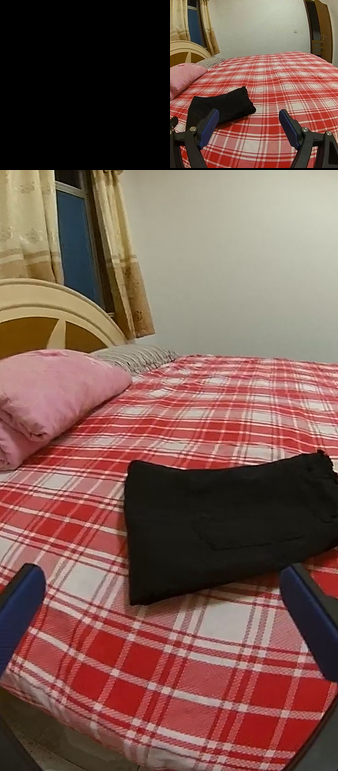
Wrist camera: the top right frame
Query: how far is the surface at [233, 54] from the surface at [210, 40] in real life
(in centimetres) Use a full sentence.
Result: The direct distance between the surface at [210, 40] and the surface at [233, 54] works out to 67.0 cm.
Query: Is the surface at [233, 54] nearer to the point the photo was taken from than the surface at [212, 29]?
Result: No
Query: So how far away from us is the surface at [296, 62] in this picture? (in centimetres) Use a full sentence.
Result: The surface at [296, 62] lies at roughly 86.3 cm from the camera.
Query: What's the depth of the surface at [210, 40] in this frame? (in centimetres) Use a full sentence.
Result: The distance between the lens and the surface at [210, 40] is 160.8 cm.
Query: For the surface at [243, 65] and the surface at [194, 106], which is farther from the camera? Use a full sentence.
Result: Between the surface at [243, 65] and the surface at [194, 106], the one lying at greater depth is the surface at [243, 65].
Query: How far off is the surface at [194, 106] from the surface at [243, 65]? (in centimetres) Reply in plain English.
Result: Straight-line distance, the surface at [243, 65] to the surface at [194, 106]: 66.8 cm.
